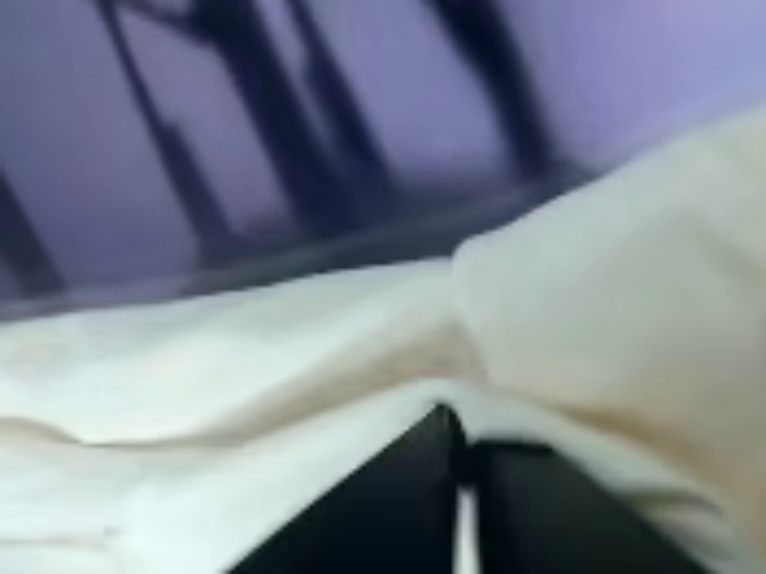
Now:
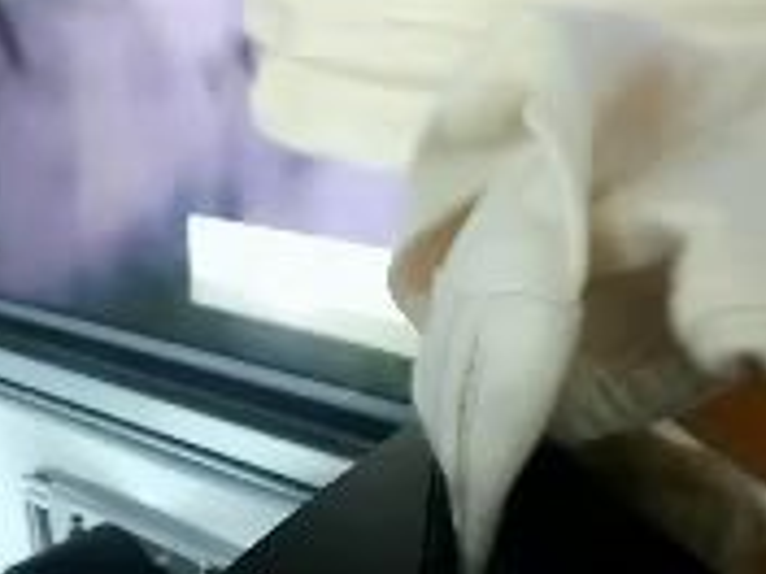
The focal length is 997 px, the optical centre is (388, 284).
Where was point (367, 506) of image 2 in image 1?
on the gripper
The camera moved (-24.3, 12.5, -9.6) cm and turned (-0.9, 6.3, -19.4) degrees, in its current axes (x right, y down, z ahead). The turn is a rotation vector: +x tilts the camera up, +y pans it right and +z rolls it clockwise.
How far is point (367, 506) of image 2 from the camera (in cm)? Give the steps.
Same point in image 1: it moves with the camera, so can't triangulate
Depth ≈ 12.2 cm
